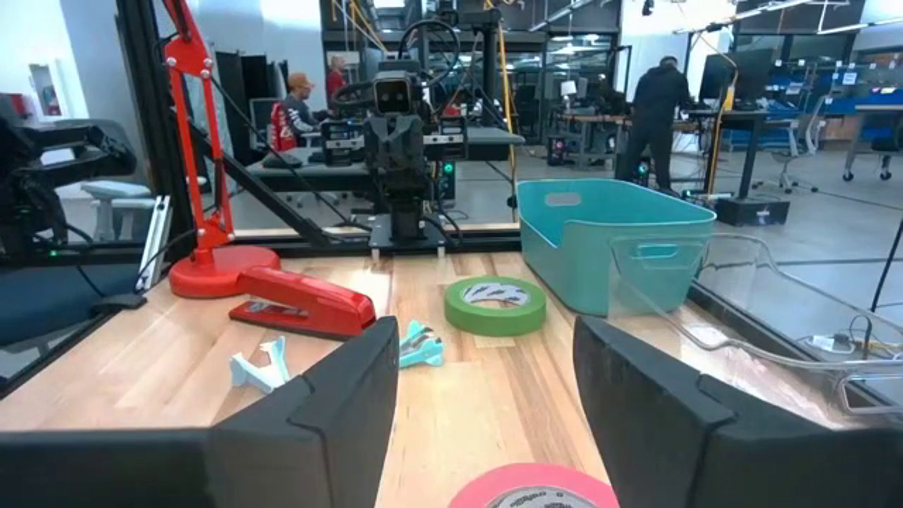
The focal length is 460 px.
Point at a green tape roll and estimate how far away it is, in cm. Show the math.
Pixel: (518, 319)
Edges: (445, 306), (545, 306)
Span in the image = 545 − 445 = 100 px
Physical span ≈ 11.4 cm
Distance = focal length × physical span ÷ span in the image = 460 × 11.4 ÷ 100 = 52.4 cm
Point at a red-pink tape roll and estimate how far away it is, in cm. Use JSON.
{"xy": [522, 486], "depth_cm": 27.8}
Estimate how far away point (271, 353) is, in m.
0.425
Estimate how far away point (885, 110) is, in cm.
502.3
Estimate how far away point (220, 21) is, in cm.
562.0
